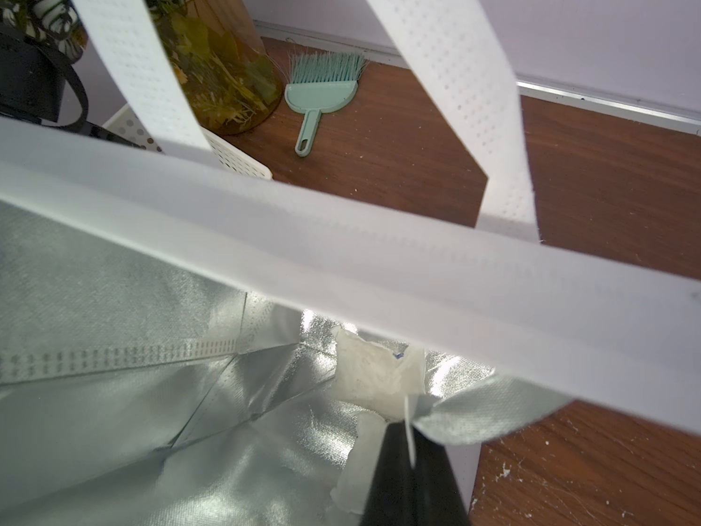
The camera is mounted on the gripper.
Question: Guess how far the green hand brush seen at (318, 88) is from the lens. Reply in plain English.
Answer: The green hand brush seen at (318, 88) sits 54.3cm from the camera.

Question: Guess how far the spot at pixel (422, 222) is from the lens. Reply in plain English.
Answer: From where the picture was taken, the spot at pixel (422, 222) is about 8.5cm away.

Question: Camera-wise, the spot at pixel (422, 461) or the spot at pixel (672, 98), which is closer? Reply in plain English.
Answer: Between the spot at pixel (422, 461) and the spot at pixel (672, 98), the one that comes first in depth is the spot at pixel (422, 461).

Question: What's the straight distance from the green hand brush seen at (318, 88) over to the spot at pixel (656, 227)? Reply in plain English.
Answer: The real-world distance between the green hand brush seen at (318, 88) and the spot at pixel (656, 227) is approximately 51.2cm.

